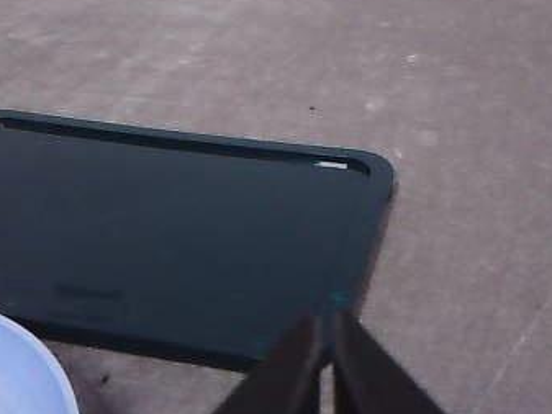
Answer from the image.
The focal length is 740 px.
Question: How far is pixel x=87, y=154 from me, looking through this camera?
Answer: 42.3 cm

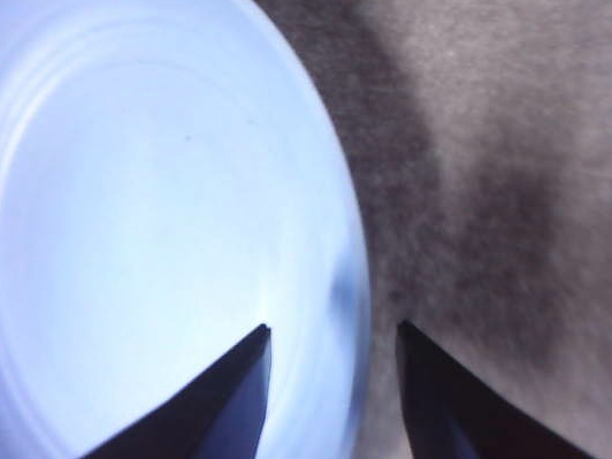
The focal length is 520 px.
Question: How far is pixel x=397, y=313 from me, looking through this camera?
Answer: 13.4 cm

